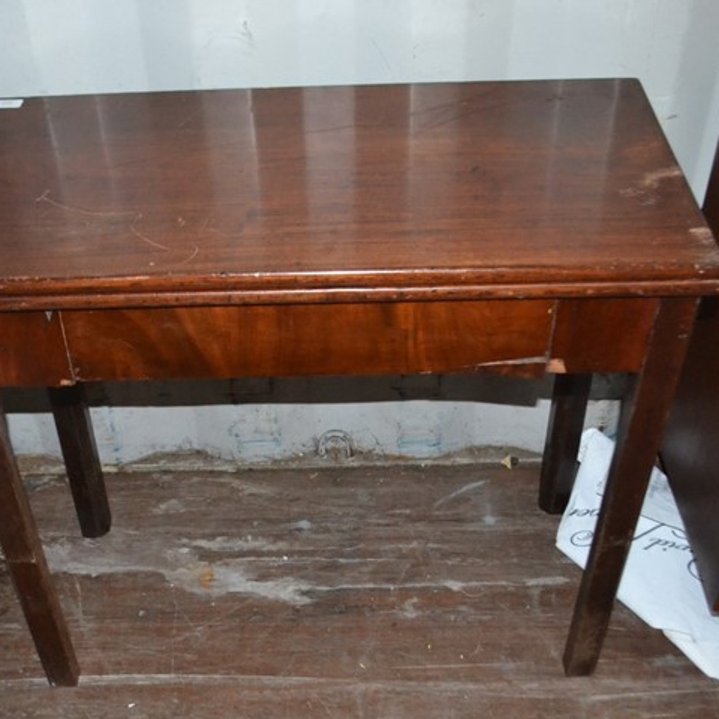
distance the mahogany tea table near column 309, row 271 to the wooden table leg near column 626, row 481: 1.6 feet
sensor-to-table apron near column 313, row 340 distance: 4.9 feet
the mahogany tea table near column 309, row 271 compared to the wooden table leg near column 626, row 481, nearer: the mahogany tea table
